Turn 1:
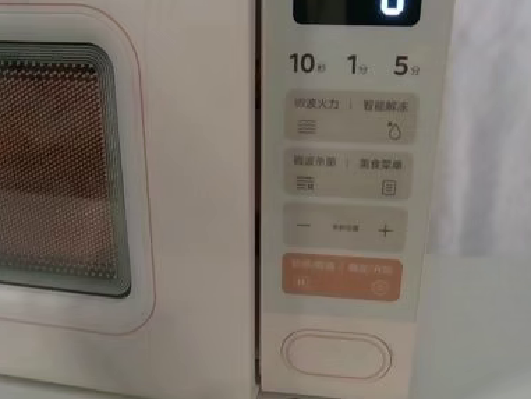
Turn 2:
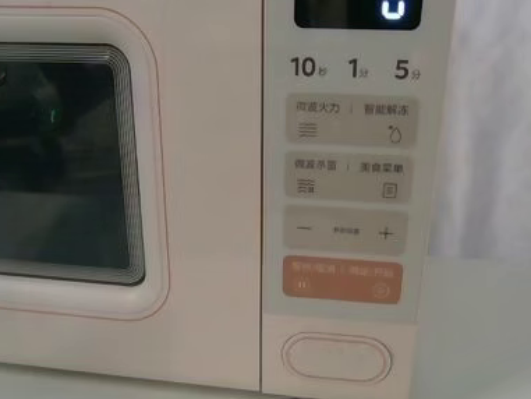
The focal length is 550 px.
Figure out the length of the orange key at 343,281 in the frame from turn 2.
2.3 in.
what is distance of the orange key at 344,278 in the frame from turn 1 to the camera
10.8 in.
